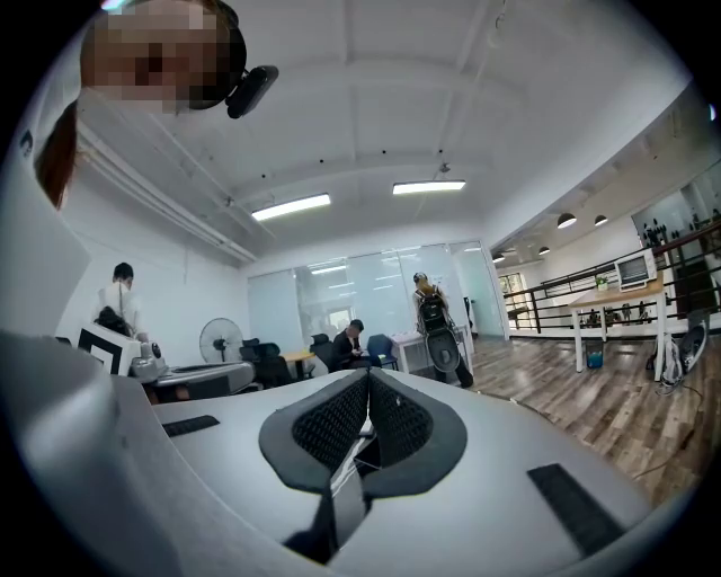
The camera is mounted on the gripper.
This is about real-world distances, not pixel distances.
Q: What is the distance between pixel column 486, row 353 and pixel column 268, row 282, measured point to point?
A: about 14.7 feet
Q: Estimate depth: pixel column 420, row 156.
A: about 8.3 feet
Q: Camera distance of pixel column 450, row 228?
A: about 11.3 feet
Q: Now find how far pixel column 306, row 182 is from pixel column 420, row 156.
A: about 6.7 feet
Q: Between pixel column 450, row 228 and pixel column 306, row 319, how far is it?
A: about 11.7 feet
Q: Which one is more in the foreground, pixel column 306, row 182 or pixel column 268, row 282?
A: pixel column 306, row 182
